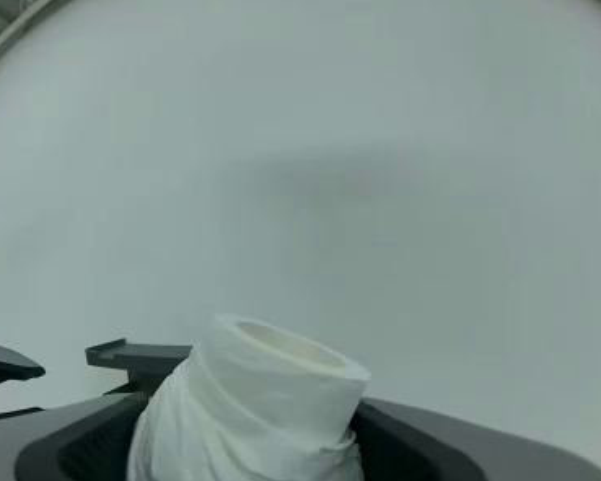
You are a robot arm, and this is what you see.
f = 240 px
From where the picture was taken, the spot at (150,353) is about 23.3 cm away.
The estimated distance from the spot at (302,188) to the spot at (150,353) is 28.3 cm.
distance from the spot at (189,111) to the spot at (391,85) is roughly 31.0 cm
